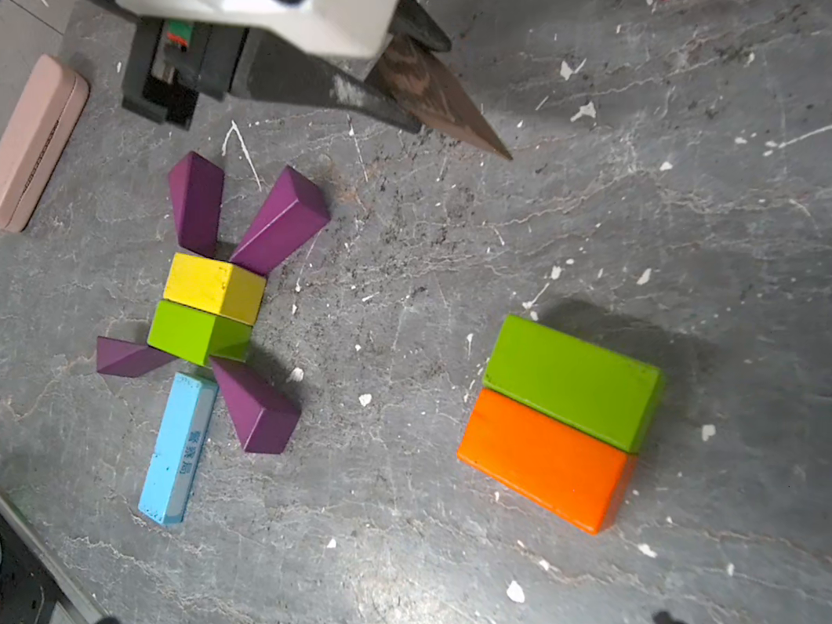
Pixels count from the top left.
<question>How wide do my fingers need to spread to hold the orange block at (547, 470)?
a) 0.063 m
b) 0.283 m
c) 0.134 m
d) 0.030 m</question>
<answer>d</answer>
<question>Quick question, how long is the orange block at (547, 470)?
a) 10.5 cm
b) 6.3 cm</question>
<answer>b</answer>
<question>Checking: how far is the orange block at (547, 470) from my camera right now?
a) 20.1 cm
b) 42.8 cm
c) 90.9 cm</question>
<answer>a</answer>
